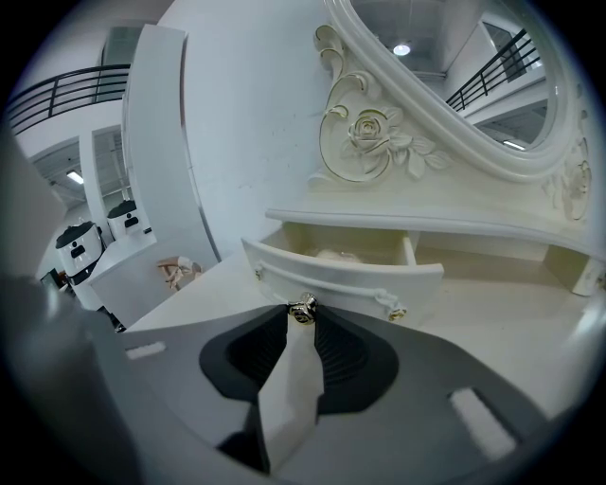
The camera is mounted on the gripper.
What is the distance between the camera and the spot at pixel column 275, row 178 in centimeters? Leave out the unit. 39.7
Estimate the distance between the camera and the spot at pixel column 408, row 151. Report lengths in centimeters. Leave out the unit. 18.5
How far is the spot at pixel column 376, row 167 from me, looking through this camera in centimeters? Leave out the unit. 21.8
